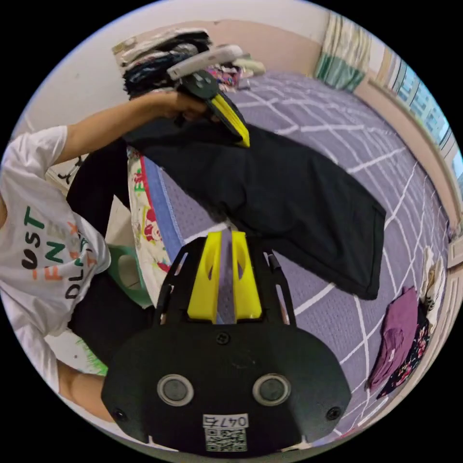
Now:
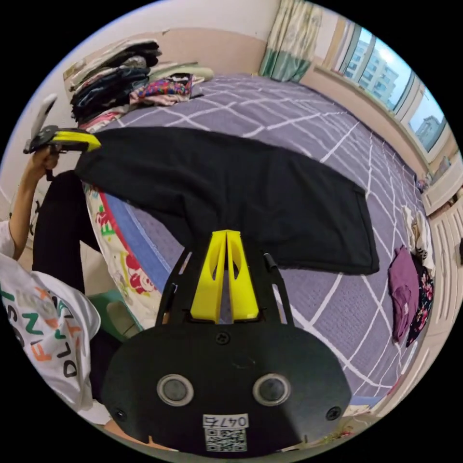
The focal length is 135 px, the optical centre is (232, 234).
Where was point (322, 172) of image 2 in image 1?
[343, 180]
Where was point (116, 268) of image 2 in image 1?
[137, 218]
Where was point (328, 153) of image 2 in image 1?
[359, 166]
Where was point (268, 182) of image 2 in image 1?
[281, 175]
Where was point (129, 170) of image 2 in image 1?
[167, 144]
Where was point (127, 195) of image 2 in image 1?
[161, 163]
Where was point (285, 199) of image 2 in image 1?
[292, 194]
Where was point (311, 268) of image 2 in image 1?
[301, 265]
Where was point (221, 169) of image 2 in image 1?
[242, 157]
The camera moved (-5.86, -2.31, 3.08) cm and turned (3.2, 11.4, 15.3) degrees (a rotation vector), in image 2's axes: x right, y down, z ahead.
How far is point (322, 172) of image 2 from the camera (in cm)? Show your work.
In image 1: (343, 180)
Lens distortion: too large to triangulate
Depth ≈ 31.2 cm
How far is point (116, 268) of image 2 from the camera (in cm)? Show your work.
In image 1: (137, 218)
Lens distortion: too large to triangulate
Depth ≈ 20.8 cm
